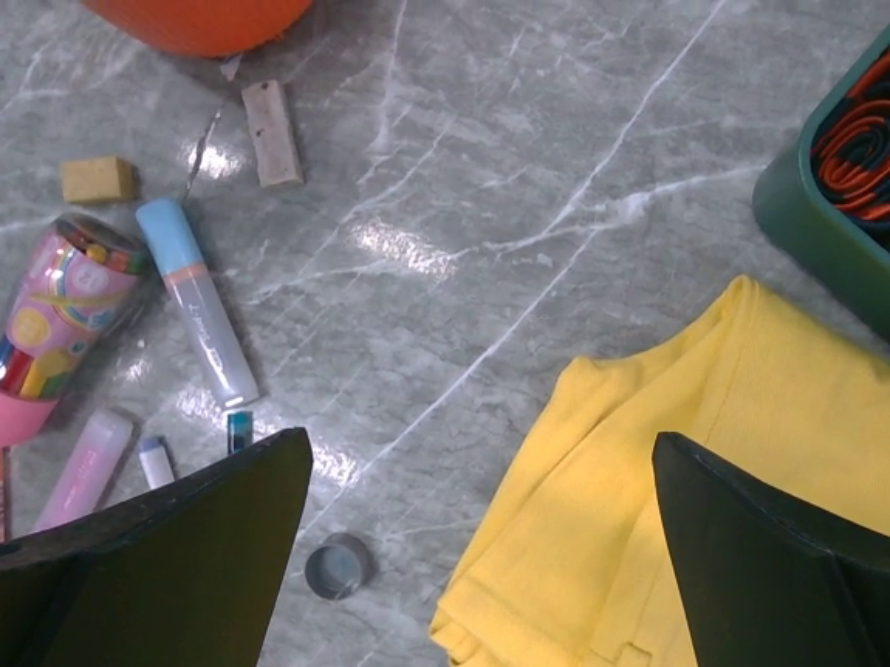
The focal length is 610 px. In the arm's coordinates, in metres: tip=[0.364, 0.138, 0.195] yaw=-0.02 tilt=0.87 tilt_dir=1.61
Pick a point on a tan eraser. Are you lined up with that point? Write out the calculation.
Tan eraser: pixel (101, 178)
Spot straight below the gripper: (514, 398)
Offset right in the picture ≈ -0.223 m
Offset up in the picture ≈ 0.120 m
Picture right, in the arm's axes = (cos(yaw), sin(yaw)) = (cos(-0.02), sin(-0.02)) = (1.000, -0.020)
Picture up, in the arm's axes = (-sin(yaw), cos(yaw)) = (0.020, 1.000)
Move = offset right × picture right + offset up × picture up = -0.223 × (1.000, -0.020) + 0.120 × (0.020, 1.000) = (-0.221, 0.124) m
New position = tip + move = (0.364, 0.138) + (-0.221, 0.124) = (0.143, 0.262) m
Length of the move = √((-0.221)² + 0.124²) = 0.253 m
Lined up (within 0.02 m)? 0.253 ≥ 0.02, so no
